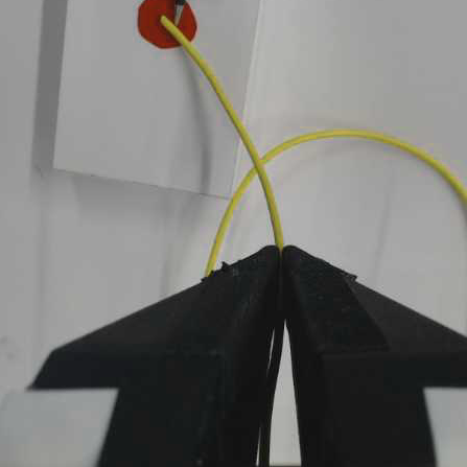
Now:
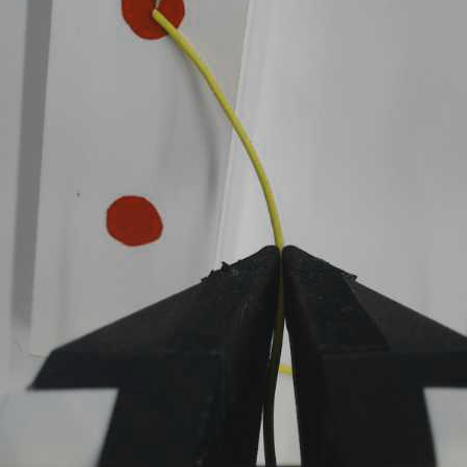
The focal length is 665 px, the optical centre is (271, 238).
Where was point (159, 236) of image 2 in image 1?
[192, 39]
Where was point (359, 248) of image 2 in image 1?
[397, 74]
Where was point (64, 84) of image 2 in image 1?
out of view
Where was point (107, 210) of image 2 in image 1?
[138, 9]
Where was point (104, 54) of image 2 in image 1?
out of view
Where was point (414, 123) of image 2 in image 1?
out of view
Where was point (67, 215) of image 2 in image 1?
[97, 14]
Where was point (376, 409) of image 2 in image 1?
on the gripper
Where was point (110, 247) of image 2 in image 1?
[140, 49]
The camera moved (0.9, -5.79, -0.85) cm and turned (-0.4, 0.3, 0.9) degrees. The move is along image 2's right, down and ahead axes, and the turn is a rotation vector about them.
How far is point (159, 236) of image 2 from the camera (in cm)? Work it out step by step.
Same point in image 1: (192, 39)
Lens distortion: small
Corrected for the turn = (192, 39) rotated by (0.4, -0.3, -0.9) degrees = (185, 35)
Disparity in y = 35 − 236 = -201 px
Pixels from centre = 35 − 238 = -203 px
Depth = (focal length × move down − pixels from centre × move ahead) / disparity = (665 × (-5.79) − (-203) × (-0.85)) / (-201) = (-3850.35 − 172.55) / (-201) = -4022.9 / (-201) = 20.0 cm
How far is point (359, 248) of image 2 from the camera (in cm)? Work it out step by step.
Same point in image 1: (397, 74)
Lens distortion: small
Corrected for the turn = (397, 74) rotated by (0.4, -0.3, -0.9) degrees = (391, 67)
Disparity in y = 67 − 248 = -181 px
Pixels from centre = 67 − 238 = -171 px
Depth = (focal length × move down − pixels from centre × move ahead) / disparity = (665 × (-5.79) − (-171) × (-0.85)) / (-181) = (-3850.35 − 145.35) / (-181) = -3995.7 / (-181) = 22.1 cm
